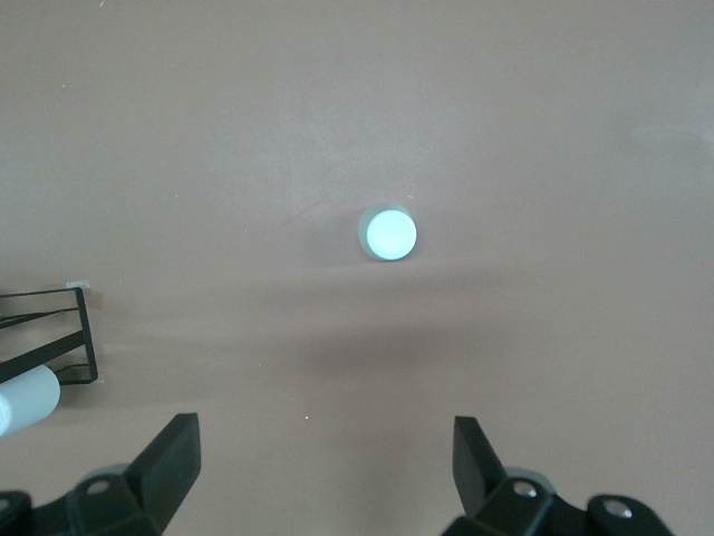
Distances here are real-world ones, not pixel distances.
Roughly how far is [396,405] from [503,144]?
1.238 ft

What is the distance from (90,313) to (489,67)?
2.008 ft

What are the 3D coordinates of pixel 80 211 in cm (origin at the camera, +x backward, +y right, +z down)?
(-55.8, -36.4, -7.6)

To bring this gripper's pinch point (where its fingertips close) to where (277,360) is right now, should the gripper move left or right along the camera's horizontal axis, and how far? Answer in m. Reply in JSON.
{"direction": "left", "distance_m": 0.102}

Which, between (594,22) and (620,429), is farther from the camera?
(620,429)

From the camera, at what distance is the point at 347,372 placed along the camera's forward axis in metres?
0.59

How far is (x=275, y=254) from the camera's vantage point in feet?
1.87

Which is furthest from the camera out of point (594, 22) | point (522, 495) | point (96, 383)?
point (96, 383)

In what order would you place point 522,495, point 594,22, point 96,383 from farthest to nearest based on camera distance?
point 96,383 → point 594,22 → point 522,495

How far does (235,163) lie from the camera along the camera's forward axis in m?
0.55

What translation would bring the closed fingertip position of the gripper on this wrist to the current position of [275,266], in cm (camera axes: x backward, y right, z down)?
(-40.7, -10.1, -6.4)

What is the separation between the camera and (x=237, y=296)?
576mm

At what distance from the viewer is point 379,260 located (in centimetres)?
57.2

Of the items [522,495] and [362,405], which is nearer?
[522,495]

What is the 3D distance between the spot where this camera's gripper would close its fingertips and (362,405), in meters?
0.45

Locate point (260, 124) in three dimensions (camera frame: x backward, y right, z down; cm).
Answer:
(-54.6, -12.6, -18.4)

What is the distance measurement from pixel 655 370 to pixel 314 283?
489 mm

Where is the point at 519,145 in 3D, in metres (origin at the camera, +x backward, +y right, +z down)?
(-0.554, 0.205, -0.160)

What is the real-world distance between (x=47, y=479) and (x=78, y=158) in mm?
453

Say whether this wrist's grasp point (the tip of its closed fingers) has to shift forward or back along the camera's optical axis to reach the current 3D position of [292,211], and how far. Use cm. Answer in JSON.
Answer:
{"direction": "forward", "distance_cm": 39.8}

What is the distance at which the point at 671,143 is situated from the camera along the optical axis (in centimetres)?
55.5

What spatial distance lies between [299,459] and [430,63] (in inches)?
22.02

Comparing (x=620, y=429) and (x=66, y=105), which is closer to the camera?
(x=66, y=105)

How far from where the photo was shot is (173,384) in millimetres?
591

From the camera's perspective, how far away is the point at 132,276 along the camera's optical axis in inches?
22.46

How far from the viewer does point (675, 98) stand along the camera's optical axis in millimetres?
547

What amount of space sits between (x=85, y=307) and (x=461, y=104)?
562 millimetres
